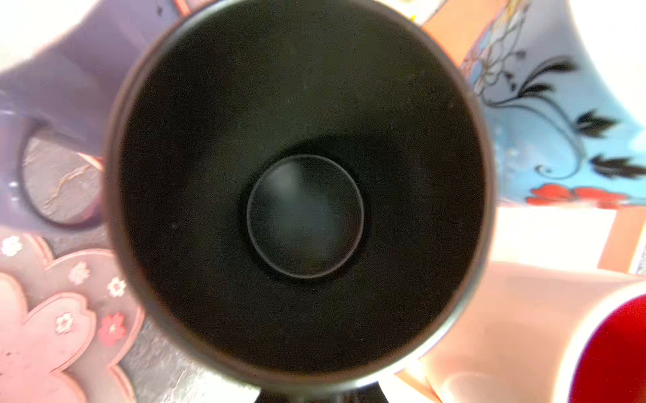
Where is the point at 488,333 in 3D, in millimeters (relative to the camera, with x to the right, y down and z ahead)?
(63, 47, 85)

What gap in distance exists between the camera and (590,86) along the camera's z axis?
0.050m

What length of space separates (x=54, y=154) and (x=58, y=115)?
0.348 feet

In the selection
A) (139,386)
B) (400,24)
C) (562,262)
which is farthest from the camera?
(562,262)

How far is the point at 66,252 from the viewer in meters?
0.134

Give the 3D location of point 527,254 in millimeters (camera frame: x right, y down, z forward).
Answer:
(133, 33, 147)

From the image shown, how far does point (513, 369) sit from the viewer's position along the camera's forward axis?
0.071 meters

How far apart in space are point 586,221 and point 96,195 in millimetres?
317

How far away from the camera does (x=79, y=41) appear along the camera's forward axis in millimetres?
64

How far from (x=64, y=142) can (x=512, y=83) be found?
153 mm

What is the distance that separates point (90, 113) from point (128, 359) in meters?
0.125

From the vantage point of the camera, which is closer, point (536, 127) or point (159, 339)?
point (536, 127)

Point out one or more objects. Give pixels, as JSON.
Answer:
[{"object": "pink flower-shaped coaster", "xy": [45, 313]}]

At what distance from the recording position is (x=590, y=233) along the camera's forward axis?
0.151 metres

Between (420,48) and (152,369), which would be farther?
(152,369)

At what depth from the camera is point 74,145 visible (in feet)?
0.291

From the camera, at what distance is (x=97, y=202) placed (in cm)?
14.0

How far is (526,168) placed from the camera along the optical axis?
73mm
